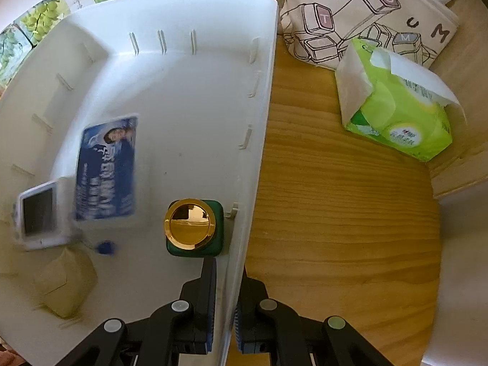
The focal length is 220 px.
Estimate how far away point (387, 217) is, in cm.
17.8
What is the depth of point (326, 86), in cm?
21.1
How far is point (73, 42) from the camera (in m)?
0.17
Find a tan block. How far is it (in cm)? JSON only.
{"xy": [63, 283], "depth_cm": 14.0}
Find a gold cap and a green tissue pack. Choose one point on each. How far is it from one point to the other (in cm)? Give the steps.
Gold cap: at (190, 226), depth ≈ 13.7 cm
Green tissue pack: at (397, 113), depth ≈ 14.3 cm
Difference across the image ≈ 20.6 cm
Depth difference = 14.3 - 13.7 = 0.6 cm
Total distance = sqrt(difference across the image^2 + depth difference^2) = sqrt(20.6^2 + 0.6^2) = 20.6 cm
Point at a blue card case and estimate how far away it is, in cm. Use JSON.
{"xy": [108, 166], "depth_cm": 14.8}
